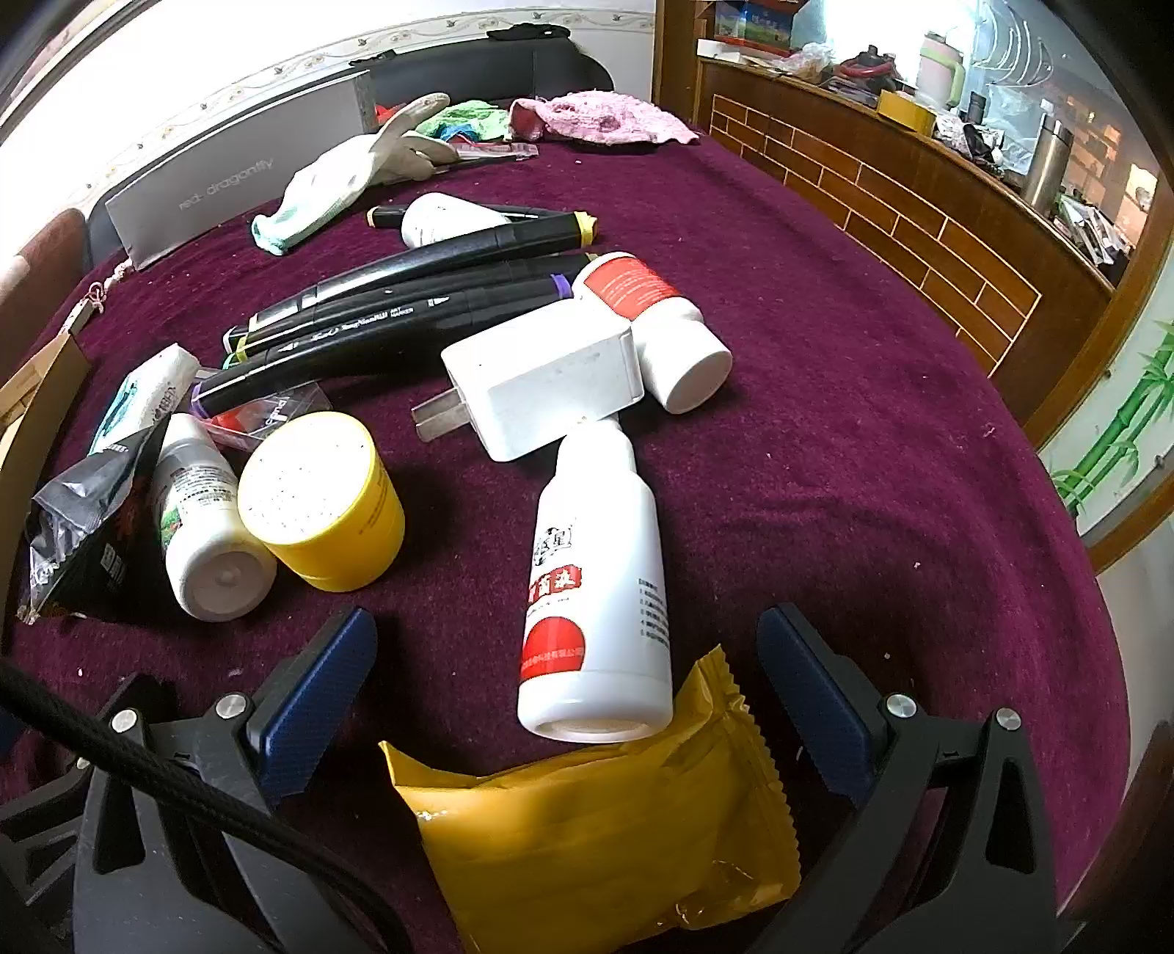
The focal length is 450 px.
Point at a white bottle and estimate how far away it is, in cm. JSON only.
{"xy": [596, 677], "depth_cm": 7.1}
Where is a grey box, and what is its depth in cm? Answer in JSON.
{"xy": [242, 164], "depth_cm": 24.6}
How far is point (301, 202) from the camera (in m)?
0.23
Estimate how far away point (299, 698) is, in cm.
6.9
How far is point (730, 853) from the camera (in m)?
0.06
